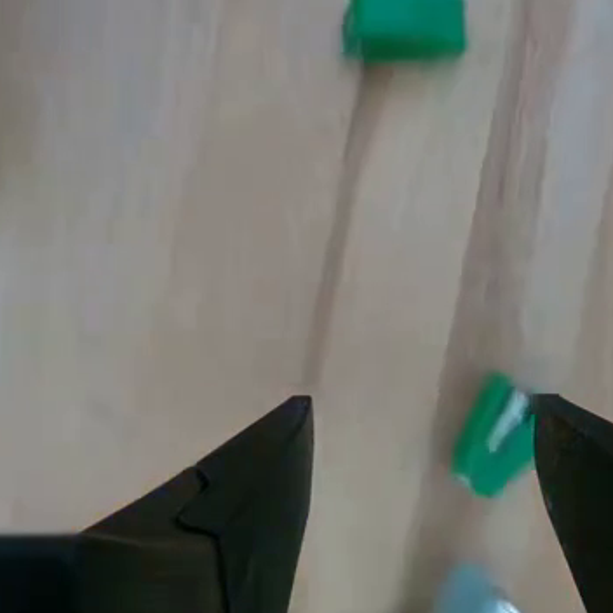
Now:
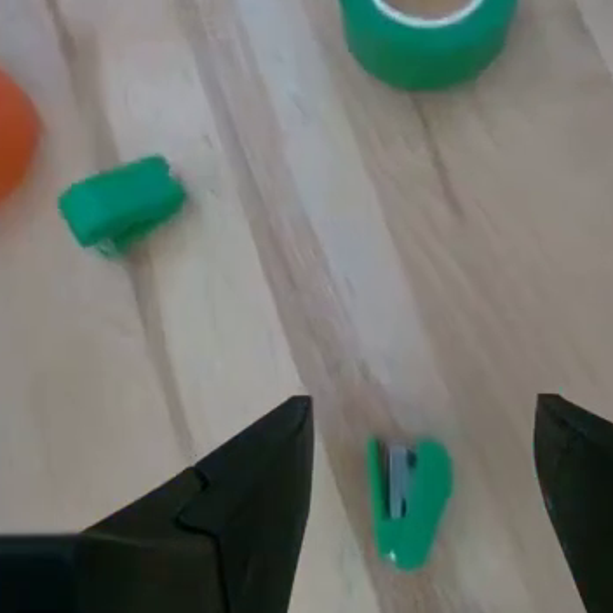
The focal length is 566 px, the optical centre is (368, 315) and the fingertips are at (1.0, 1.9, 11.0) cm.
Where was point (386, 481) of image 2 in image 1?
[498, 416]
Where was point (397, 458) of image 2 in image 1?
[516, 402]
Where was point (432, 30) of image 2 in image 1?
out of view
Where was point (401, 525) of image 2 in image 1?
[495, 459]
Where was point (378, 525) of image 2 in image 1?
[475, 449]
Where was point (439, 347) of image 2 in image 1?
[584, 328]
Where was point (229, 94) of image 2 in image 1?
out of view
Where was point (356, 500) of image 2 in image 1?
[451, 416]
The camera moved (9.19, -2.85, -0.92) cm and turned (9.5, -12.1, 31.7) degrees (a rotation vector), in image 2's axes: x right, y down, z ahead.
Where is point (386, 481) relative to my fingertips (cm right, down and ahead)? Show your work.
Match in image 1: (498, 416)
Lens distortion: small
With the camera's turn undone = (498, 416) rotated by (-9.5, 12.1, -31.7) degrees = (700, 395)
Parallax in x = 700 - 386 = 314 px
Pixels from centre = 700 - 368 = 332 px
Depth = (focal length * move right - pixels from centre * move ahead) / parallax = (566 * 9.19 - 332 * (-0.92)) / 314 = (5201.54 - (-305.44)) / 314 = 5506.98 / 314 = 17.5 cm
Right of the camera = (x - centre x) * depth / focal length = (386 - 368) * 17.5 / 566 = 0.6 cm
Down from the camera = (y - centre y) * depth / focal length = (481 - 315) * 17.5 / 566 = 5.1 cm
Offset = (right, down, depth) - fingertips = (0.6, 5.1, 17.5) - (1.0, 1.9, 11.0) = (-0.4, 3.2, 6.5) cm
Between the fingers? no
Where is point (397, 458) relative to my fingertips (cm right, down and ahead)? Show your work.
Match in image 1: (516, 402)
Lens distortion: small
With the camera's turn undone = (516, 402) rotated by (-9.5, 12.1, -31.7) degrees = (709, 371)
Parallax in x = 709 - 397 = 312 px
Pixels from centre = 709 - 368 = 341 px
Depth = (focal length * move right - pixels from centre * move ahead) / parallax = (566 * 9.19 - 341 * (-0.92)) / 312 = (5201.54 - (-313.72)) / 312 = 5515.26 / 312 = 17.7 cm
Right of the camera = (x - centre x) * depth / focal length = (397 - 368) * 17.7 / 566 = 0.9 cm
Down from the camera = (y - centre y) * depth / focal length = (458 - 315) * 17.7 / 566 = 4.5 cm
Offset = (right, down, depth) - fingertips = (0.9, 4.5, 17.7) - (1.0, 1.9, 11.0) = (-0.1, 2.6, 6.7) cm
Between the fingers? no
